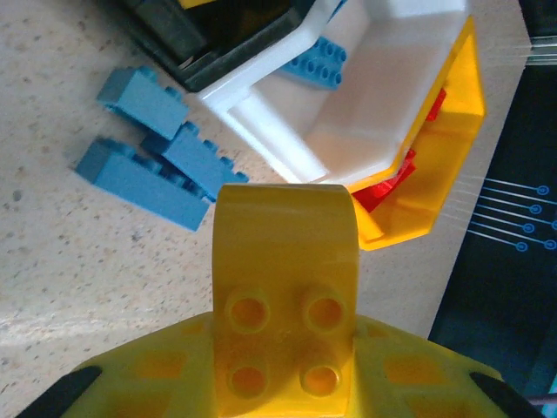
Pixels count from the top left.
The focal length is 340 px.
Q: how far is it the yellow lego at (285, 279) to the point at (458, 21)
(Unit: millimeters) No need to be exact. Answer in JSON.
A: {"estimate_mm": 263}
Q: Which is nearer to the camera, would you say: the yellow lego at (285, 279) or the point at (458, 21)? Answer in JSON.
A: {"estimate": "yellow lego at (285, 279)"}
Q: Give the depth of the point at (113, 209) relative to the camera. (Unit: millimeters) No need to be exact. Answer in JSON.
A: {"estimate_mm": 193}
